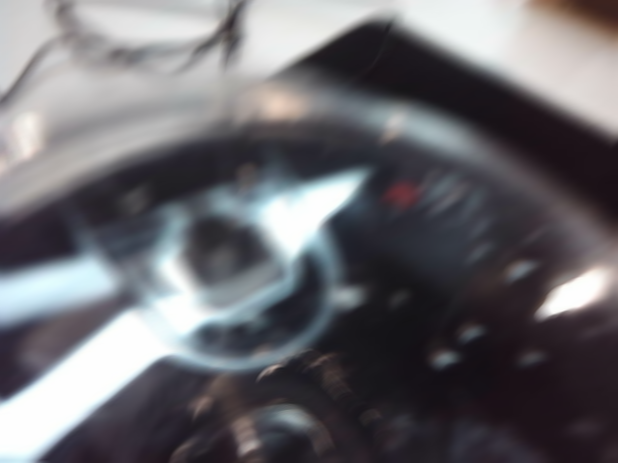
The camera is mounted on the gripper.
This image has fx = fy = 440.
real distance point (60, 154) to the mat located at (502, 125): 252 millimeters
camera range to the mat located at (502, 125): 277 millimeters
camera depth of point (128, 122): 238 millimeters
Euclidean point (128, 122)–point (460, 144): 188 millimeters
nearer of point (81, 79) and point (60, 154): point (60, 154)
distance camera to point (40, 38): 273 millimeters
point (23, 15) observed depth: 285 millimeters
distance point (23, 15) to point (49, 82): 78 millimeters
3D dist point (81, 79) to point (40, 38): 52 millimeters
